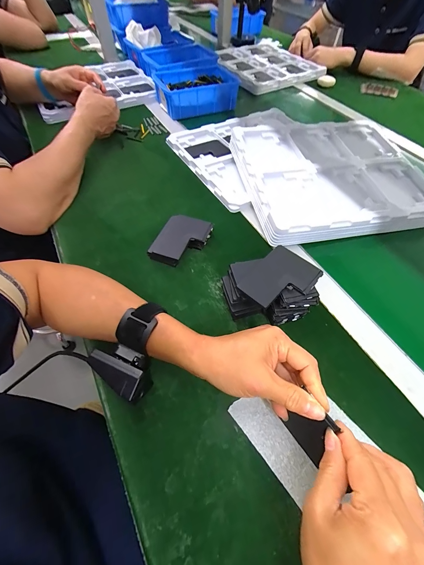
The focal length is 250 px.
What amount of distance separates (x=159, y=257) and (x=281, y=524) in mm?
322

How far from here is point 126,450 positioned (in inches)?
9.77

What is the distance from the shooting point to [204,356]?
229mm

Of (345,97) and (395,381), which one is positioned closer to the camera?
(395,381)

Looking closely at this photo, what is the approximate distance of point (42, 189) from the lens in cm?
37.5

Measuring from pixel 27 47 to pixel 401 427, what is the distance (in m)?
1.163

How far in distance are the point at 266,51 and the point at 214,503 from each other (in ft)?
3.819

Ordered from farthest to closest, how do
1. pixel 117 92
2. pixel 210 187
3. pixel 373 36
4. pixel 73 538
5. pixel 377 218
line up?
1. pixel 373 36
2. pixel 117 92
3. pixel 210 187
4. pixel 377 218
5. pixel 73 538

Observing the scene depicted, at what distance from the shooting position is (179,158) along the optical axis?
1.712ft

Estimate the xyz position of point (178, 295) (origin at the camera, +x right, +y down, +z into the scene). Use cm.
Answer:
(-4.8, 1.8, 34.7)

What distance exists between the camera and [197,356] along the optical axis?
231 mm

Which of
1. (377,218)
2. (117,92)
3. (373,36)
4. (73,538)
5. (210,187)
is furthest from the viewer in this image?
(373,36)

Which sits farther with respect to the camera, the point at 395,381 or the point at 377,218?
the point at 377,218

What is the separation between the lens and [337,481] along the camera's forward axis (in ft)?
0.604

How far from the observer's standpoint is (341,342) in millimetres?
314

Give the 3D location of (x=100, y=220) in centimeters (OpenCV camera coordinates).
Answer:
(-19.0, -10.6, 42.5)

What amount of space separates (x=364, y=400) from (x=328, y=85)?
0.838 meters

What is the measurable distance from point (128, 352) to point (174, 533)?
0.529ft

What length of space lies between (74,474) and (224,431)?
18.0cm

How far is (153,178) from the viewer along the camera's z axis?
1.609ft

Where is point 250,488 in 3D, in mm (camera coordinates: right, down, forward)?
(36, 193, 234)

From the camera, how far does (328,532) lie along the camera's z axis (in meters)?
0.161

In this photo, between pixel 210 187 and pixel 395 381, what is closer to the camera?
pixel 395 381
